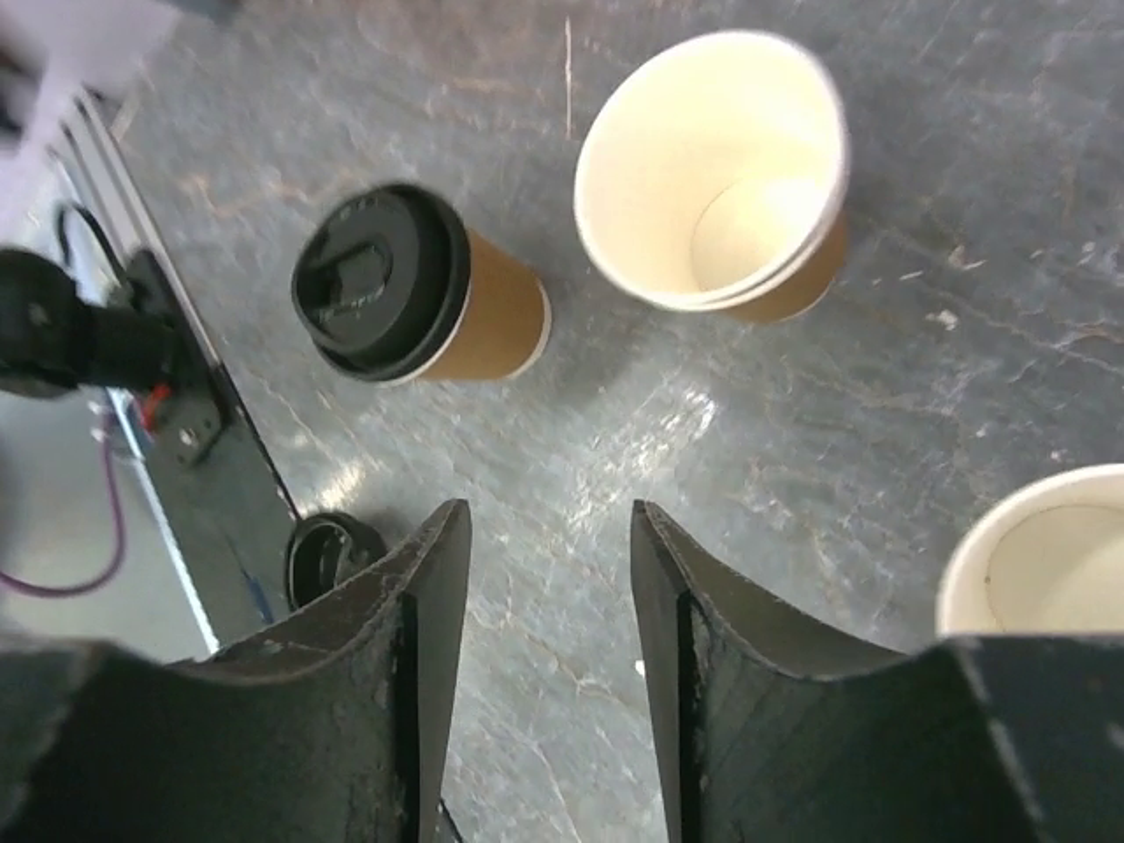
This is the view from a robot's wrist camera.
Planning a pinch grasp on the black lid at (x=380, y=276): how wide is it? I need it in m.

0.082 m.

